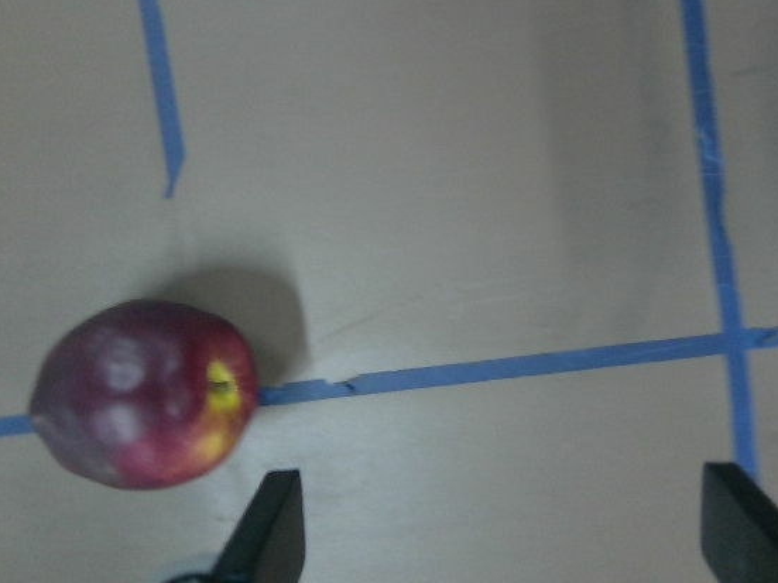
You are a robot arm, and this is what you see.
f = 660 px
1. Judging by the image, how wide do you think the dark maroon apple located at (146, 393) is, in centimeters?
8.3 cm
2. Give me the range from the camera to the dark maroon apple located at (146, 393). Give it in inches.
9.8 in
